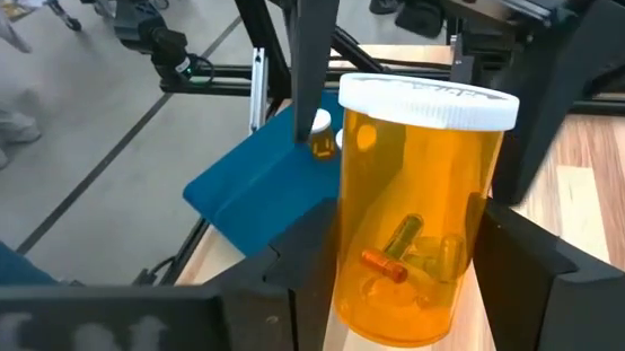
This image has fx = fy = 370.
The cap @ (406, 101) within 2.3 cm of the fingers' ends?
nope

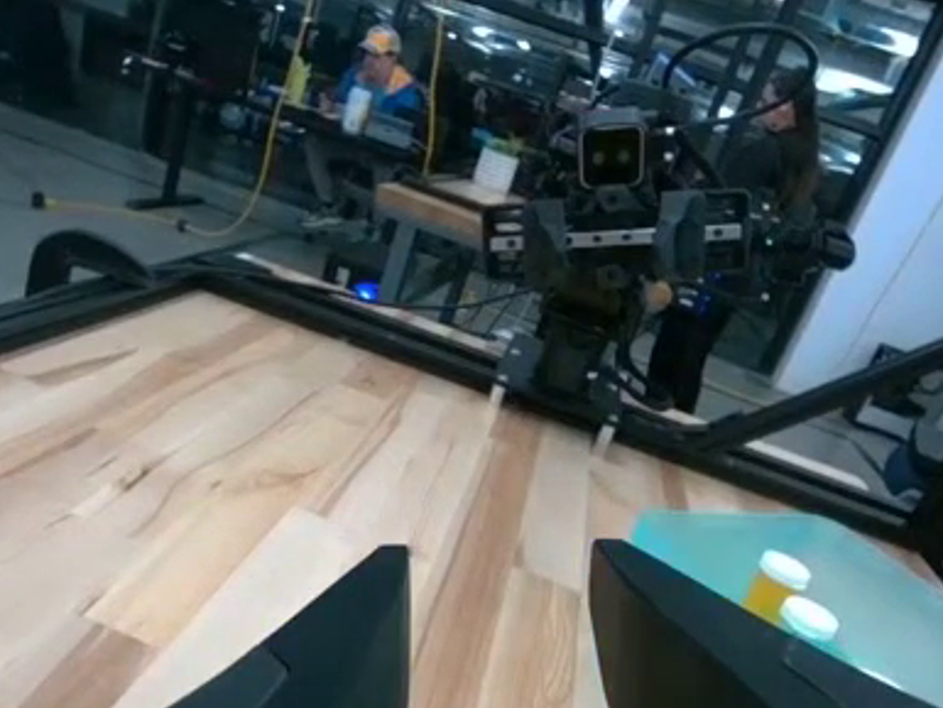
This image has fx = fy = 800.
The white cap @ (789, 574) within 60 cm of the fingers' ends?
yep

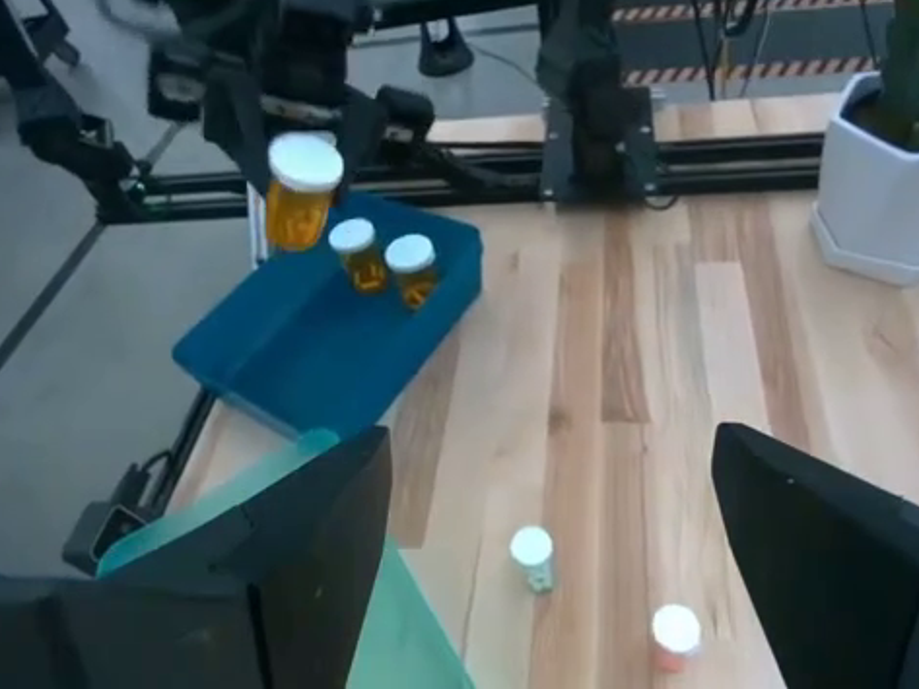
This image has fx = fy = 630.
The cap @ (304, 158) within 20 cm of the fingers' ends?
nope

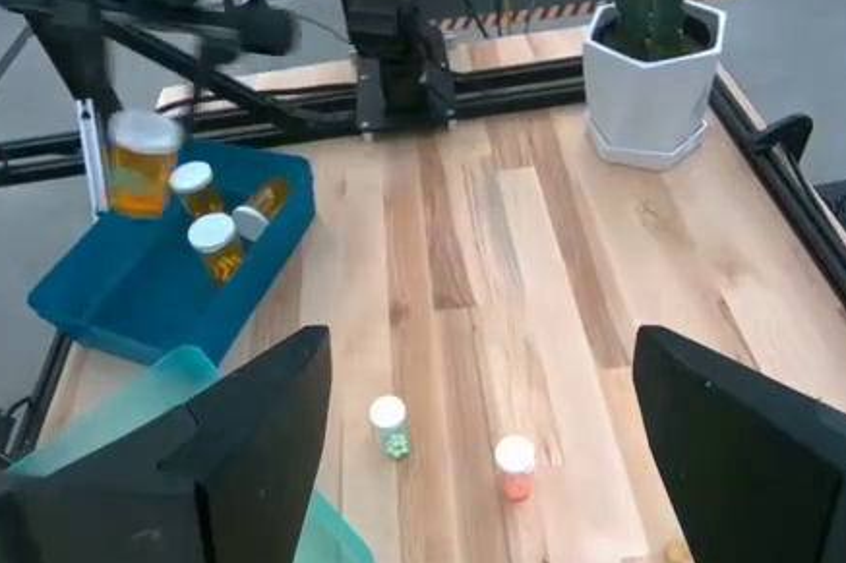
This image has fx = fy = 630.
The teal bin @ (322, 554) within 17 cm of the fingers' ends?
nope

